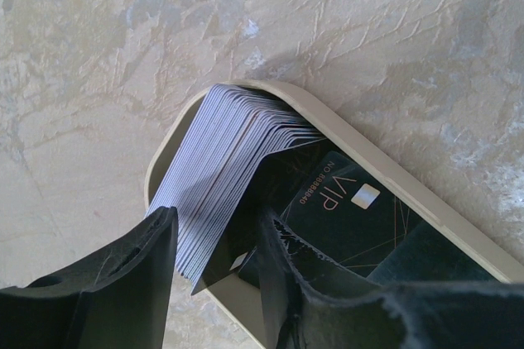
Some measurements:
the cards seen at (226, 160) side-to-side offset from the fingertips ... 5 mm right
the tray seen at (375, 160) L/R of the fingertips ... right
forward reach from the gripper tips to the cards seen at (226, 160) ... 7 mm
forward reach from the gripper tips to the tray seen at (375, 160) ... 8 mm
